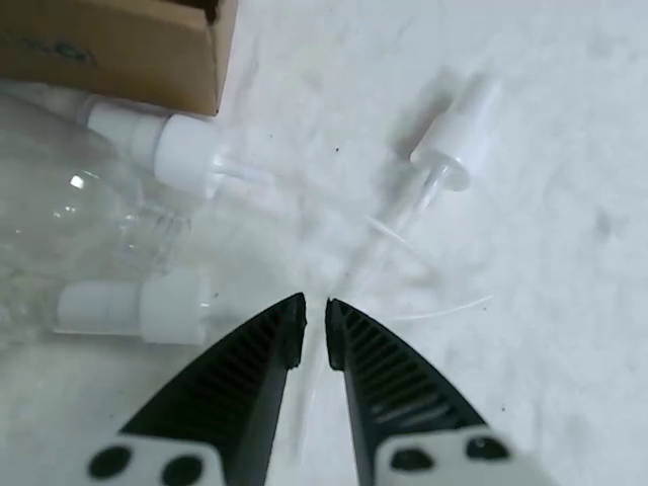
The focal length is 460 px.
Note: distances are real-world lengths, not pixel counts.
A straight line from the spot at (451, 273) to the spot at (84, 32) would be 13.2 centimeters long.
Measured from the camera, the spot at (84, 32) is 10.8 centimeters away.
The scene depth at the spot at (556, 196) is 17.9 centimeters.
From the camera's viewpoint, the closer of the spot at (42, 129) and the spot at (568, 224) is the spot at (42, 129).
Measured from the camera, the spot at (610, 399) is 16.3 centimeters away.
